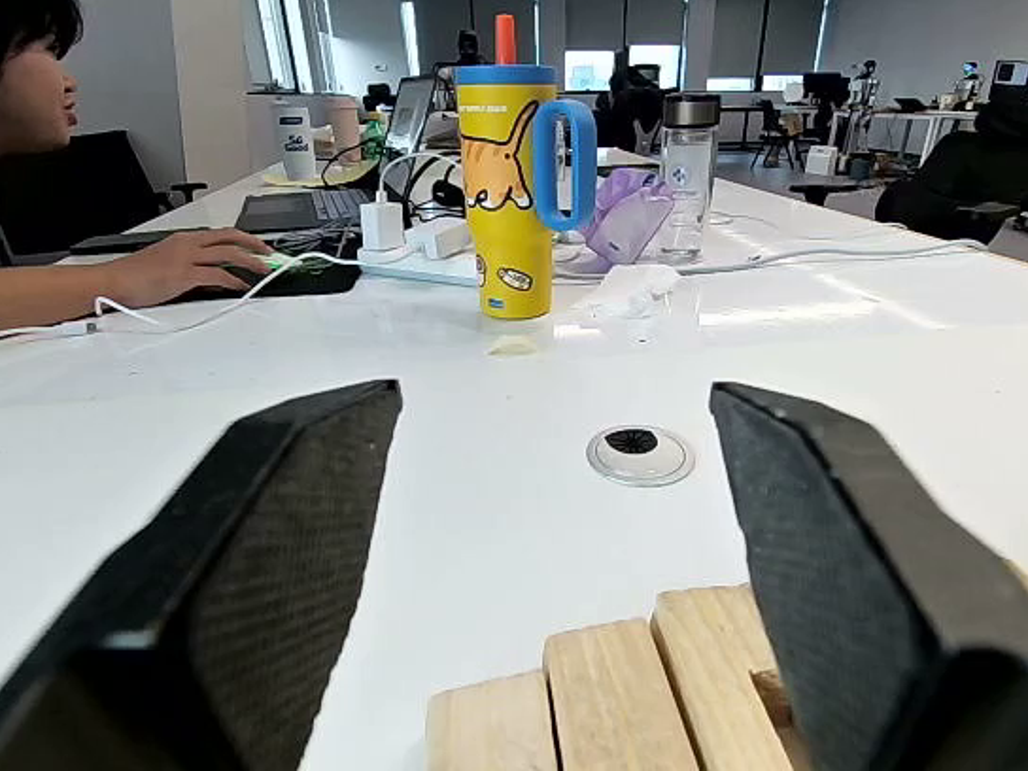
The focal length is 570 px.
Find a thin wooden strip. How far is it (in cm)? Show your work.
Location: (492, 724)
Opposite edges: (428, 720), (550, 720)
Span in pixels = 550 − 428 = 122 px
Actual span ≈ 3.8 cm
Distance from the camera = focal length × actual span ÷ span in pixels = 570 × 3.8 ÷ 122 = 17.8 cm
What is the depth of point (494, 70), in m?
0.445
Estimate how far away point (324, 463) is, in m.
0.073
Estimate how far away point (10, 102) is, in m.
0.698
